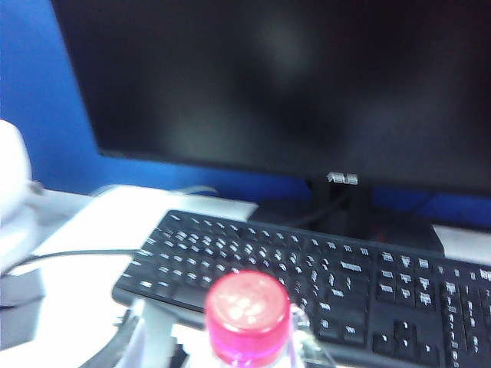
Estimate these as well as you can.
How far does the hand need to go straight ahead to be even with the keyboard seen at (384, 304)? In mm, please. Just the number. 186
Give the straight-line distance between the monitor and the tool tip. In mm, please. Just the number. 273
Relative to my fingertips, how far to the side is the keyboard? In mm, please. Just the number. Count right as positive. 146
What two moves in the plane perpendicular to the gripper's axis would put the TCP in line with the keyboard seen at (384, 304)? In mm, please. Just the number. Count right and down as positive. 146, 218
